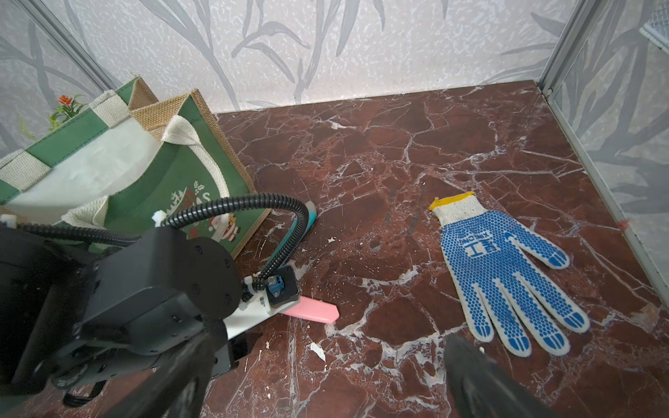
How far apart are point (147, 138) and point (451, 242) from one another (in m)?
0.51

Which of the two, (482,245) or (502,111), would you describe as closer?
(482,245)

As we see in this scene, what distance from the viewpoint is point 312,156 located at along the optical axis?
1.747ft

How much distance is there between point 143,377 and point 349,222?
0.38m

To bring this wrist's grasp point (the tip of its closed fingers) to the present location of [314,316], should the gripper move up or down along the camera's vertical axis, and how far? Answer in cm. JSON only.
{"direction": "down", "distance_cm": 9.0}

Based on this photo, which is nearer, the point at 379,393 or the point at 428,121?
the point at 379,393

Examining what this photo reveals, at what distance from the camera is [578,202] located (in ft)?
1.17

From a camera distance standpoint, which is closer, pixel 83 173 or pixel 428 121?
pixel 83 173

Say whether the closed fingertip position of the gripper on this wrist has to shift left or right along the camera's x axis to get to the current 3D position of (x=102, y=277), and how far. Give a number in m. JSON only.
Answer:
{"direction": "left", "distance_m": 0.138}

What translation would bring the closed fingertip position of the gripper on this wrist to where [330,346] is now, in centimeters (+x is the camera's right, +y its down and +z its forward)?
(0.5, 12.1, 22.3)

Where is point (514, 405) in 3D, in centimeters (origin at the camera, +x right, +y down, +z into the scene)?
(4.9, 4.7, 6.1)

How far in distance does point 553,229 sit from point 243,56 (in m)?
0.74

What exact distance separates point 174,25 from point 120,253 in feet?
2.23

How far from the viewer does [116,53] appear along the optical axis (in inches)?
26.17

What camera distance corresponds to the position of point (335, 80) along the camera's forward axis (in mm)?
631

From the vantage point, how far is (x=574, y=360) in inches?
10.35

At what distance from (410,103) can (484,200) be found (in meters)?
0.29

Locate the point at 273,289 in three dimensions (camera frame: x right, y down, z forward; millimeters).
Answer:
(-53, 74, 238)

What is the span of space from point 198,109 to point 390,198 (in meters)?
0.33

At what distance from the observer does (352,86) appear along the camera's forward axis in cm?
63.5

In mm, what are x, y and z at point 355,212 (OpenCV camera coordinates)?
(53, 4, 427)

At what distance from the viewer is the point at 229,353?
233 millimetres

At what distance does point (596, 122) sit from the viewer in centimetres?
43.8

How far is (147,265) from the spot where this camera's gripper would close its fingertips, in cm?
11.2

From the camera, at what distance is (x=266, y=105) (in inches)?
28.34

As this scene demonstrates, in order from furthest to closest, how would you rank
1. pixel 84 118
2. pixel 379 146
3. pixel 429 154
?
pixel 379 146 > pixel 429 154 > pixel 84 118

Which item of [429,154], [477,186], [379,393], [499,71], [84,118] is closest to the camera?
[379,393]
